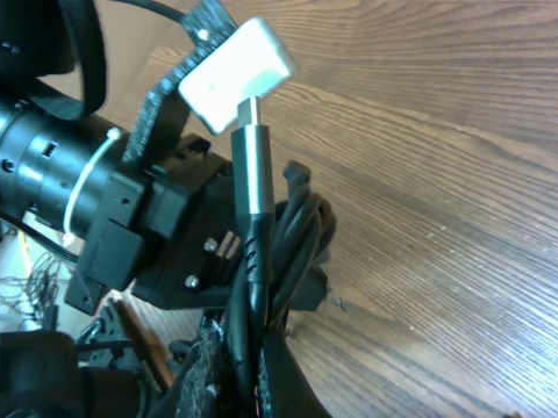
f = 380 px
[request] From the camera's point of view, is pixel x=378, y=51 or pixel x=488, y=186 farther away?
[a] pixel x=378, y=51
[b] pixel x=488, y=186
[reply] a
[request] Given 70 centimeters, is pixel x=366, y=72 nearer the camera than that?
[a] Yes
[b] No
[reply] a
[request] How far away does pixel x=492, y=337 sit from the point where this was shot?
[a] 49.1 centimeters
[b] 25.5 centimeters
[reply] b
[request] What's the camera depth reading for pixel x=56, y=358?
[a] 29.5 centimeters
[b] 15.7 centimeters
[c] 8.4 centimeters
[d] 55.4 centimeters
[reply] a
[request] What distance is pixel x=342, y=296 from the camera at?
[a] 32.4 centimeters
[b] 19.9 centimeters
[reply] a
